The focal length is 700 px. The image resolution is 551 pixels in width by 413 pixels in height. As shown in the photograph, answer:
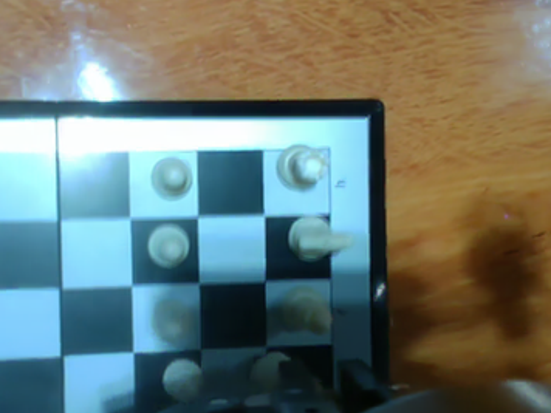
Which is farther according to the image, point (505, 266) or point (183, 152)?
point (505, 266)

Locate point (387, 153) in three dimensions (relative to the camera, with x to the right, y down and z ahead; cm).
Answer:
(4.0, -1.9, 25.8)

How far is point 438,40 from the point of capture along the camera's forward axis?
0.261 metres

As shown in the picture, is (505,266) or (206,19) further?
(505,266)

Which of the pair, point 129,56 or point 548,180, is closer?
point 129,56

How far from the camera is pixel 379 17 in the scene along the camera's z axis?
0.257 m

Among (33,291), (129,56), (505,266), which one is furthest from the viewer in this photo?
(505,266)

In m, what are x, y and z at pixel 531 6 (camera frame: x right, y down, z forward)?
(0.092, -0.073, 0.268)

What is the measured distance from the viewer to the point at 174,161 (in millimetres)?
224

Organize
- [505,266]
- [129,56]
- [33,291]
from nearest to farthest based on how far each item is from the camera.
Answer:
[33,291] → [129,56] → [505,266]

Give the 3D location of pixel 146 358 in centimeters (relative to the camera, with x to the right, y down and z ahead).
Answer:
(-4.2, 5.0, 22.5)

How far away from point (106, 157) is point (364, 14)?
0.106 meters

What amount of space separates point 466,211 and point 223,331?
0.100 metres

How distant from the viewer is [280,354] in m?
0.233

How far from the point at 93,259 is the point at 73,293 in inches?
0.50

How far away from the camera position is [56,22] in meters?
0.233

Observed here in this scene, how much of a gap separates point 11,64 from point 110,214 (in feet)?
0.205

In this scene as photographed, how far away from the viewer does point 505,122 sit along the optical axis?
10.49 inches

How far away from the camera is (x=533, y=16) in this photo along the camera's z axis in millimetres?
269

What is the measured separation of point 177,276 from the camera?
227 millimetres

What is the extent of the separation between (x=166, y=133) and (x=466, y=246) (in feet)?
0.385

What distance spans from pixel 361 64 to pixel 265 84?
35 millimetres

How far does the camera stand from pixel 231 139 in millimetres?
231
